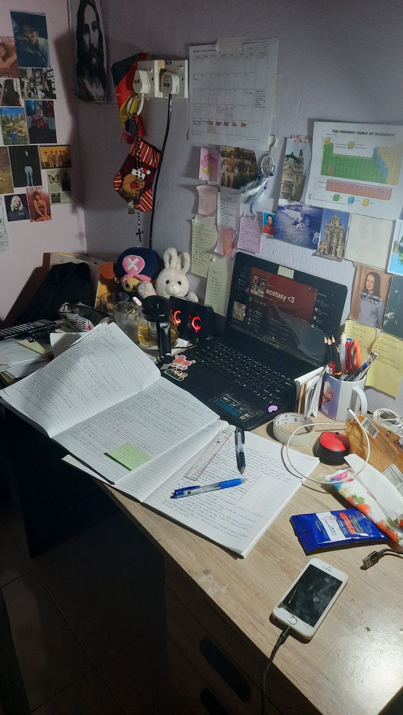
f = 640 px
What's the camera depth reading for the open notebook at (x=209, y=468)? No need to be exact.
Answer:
1.05 m.
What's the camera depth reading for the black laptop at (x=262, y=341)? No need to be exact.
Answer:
1.31 m.
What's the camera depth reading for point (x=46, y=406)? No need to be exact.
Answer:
1.16 m.
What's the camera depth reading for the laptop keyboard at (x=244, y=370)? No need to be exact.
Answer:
1.26 m.
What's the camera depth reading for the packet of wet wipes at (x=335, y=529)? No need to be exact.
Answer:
0.93 m.
